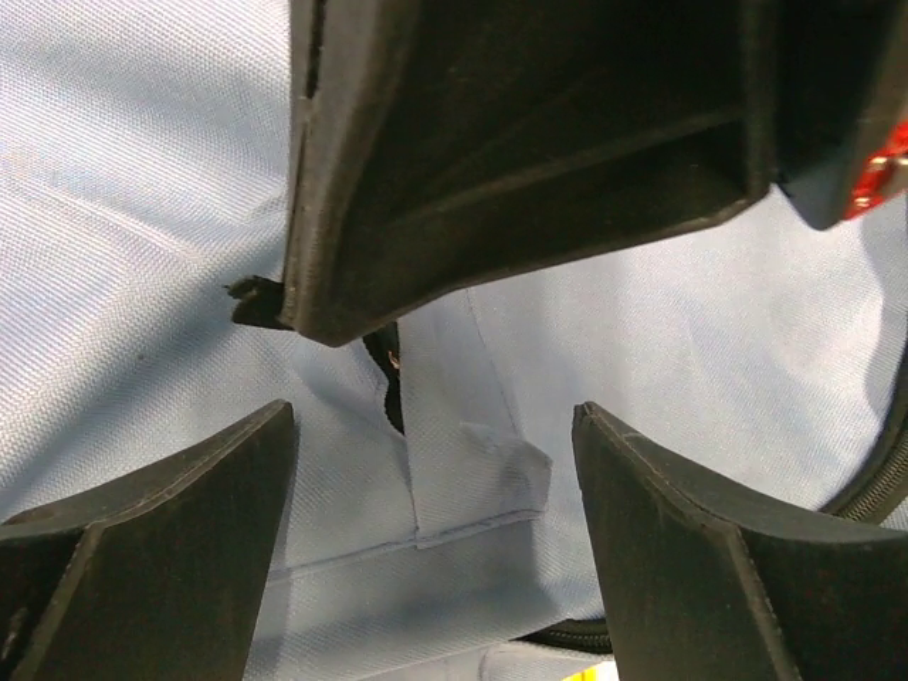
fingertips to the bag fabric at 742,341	12.7 cm
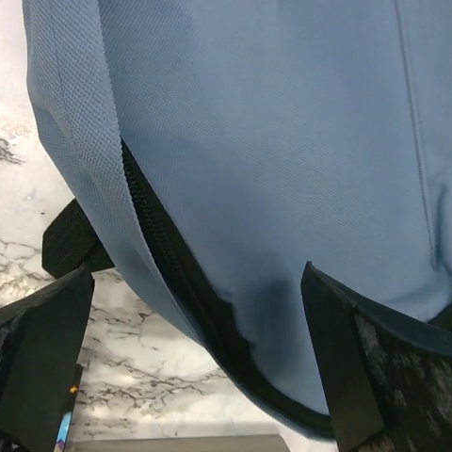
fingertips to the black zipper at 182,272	2.5 cm
